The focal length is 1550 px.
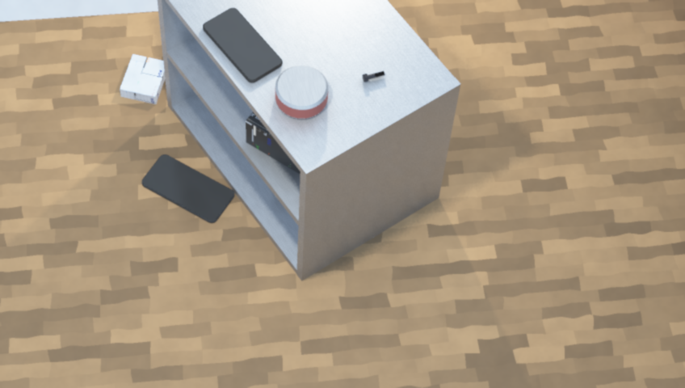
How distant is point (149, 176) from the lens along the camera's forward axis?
284.1 cm

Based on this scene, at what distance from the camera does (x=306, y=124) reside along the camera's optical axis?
248.0 cm

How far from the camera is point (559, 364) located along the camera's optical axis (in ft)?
8.846

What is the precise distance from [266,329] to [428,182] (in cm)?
38.9

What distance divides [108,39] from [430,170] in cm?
71.1

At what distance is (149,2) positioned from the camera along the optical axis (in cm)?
387.6

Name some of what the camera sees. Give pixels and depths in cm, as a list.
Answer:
- can (301,91): 246.9 cm

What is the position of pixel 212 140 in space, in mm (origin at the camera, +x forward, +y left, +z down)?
(2876, 241, -99)

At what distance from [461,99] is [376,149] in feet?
1.590

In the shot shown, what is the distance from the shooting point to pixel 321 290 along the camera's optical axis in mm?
2749

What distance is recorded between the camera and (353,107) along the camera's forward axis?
250.0cm

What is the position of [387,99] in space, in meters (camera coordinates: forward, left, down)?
(2.510, -0.072, -0.152)

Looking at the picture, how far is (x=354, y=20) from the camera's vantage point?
8.484ft

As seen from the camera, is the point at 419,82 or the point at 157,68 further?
the point at 157,68

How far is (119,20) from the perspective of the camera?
9.916 feet

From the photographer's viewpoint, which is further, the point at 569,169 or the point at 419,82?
the point at 569,169

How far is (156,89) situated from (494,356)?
2.649ft

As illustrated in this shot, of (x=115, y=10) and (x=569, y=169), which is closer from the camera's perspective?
(x=569, y=169)
